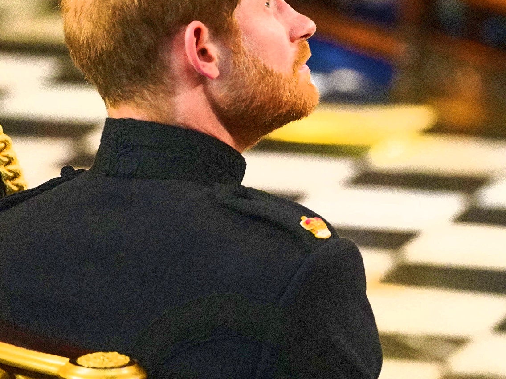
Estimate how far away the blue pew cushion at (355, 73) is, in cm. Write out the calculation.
Edges: (307, 62), (389, 92)
Actual size ~ 28.0 cm
Size in the image = sqrt((389 - 307)**2 + (92 - 62)**2) = 87 px
Focal length ~ 3160 px
Distance from the camera = focal length * actual size / size in the image = 3160 * 28.0 / 87 = 1017.0 cm
